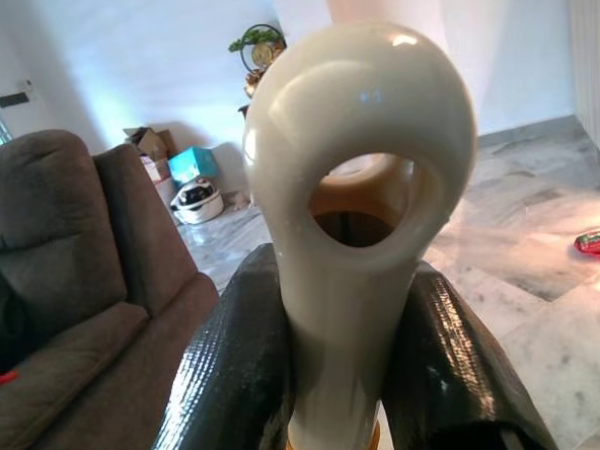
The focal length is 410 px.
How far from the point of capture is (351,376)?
0.072 metres

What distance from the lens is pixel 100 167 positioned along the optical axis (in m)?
0.881

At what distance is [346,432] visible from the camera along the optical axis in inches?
3.36

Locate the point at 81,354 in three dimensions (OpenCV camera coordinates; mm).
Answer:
(-406, 240, 760)

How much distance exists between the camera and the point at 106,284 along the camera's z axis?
838 millimetres

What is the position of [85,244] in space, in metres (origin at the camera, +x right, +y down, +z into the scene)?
(-0.423, 0.039, 0.810)

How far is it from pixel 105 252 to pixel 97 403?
288 mm

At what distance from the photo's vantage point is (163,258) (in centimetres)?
93.5

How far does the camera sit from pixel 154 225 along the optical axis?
3.047ft

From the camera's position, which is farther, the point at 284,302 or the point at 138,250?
the point at 138,250

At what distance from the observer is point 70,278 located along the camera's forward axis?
798 mm

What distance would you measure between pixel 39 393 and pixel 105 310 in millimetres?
178

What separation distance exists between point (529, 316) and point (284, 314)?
4.107ft

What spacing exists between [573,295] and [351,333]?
1.319 meters

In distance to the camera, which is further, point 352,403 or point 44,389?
point 44,389

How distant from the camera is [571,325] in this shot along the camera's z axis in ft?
3.428

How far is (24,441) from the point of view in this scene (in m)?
0.708

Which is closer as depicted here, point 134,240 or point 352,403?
point 352,403

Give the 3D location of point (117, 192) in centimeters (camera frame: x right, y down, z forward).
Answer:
(-39.2, -7.1, 88.2)

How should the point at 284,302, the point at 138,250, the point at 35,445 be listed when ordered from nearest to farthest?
the point at 284,302 → the point at 35,445 → the point at 138,250

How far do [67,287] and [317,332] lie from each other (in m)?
0.869

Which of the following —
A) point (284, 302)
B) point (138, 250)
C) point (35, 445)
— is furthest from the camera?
point (138, 250)

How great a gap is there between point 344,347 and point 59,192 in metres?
0.871
